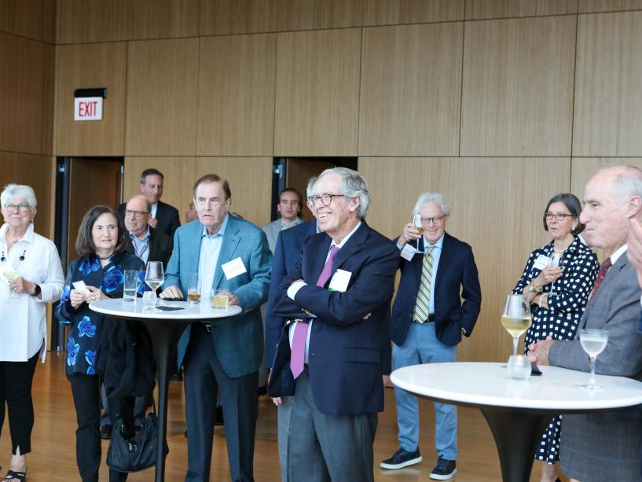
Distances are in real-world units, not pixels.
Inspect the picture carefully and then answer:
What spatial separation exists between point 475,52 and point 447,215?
2.81 m

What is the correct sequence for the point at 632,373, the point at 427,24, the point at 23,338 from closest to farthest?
the point at 632,373
the point at 23,338
the point at 427,24

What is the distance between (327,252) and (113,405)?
1.49 m

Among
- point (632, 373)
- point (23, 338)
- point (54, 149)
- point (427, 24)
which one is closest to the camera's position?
point (632, 373)

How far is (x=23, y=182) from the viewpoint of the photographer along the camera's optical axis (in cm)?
909

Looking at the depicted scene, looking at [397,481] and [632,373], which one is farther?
[397,481]

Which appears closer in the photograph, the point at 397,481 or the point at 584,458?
the point at 584,458

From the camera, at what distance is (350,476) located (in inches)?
124

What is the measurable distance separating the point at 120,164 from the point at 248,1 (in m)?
2.74

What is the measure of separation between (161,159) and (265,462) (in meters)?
4.62

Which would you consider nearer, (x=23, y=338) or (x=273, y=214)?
(x=23, y=338)

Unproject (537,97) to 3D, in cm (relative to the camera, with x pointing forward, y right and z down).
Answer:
(722, 191, -127)

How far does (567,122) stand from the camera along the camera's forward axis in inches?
280

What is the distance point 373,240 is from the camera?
3245 millimetres

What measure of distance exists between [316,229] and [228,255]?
0.67 meters

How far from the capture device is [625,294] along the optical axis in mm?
2519

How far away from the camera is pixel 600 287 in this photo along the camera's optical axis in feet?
8.76

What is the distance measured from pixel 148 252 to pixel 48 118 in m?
4.03

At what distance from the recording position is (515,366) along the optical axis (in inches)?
95.7

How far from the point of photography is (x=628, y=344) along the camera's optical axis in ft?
8.16

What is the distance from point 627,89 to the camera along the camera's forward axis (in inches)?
272

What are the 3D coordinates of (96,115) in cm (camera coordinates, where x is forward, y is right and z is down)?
(916, -250, -140)

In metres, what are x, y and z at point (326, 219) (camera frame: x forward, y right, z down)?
(3.23, 0.02, -0.08)
